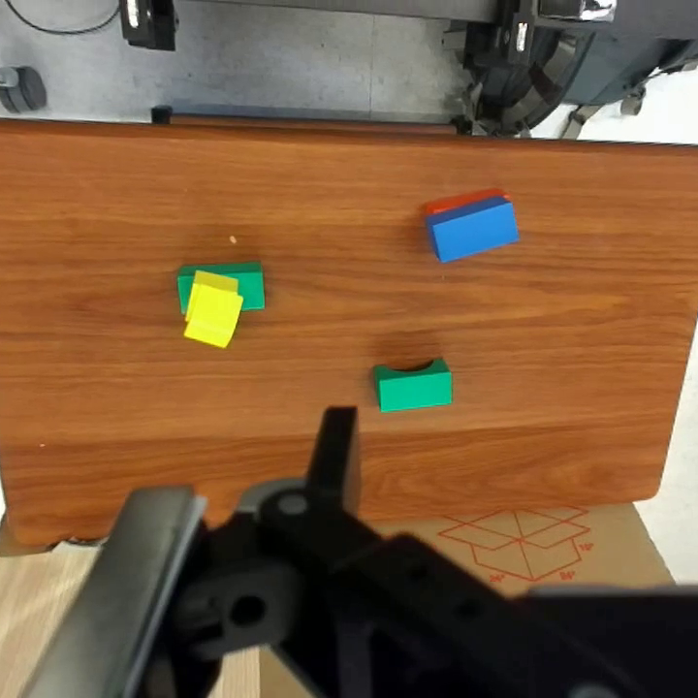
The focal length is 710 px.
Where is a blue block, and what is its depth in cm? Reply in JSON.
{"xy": [475, 231], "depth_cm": 54.6}
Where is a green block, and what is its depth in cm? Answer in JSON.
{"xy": [415, 388], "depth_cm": 59.3}
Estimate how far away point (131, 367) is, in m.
0.554
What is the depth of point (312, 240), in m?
0.544
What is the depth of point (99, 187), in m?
0.502
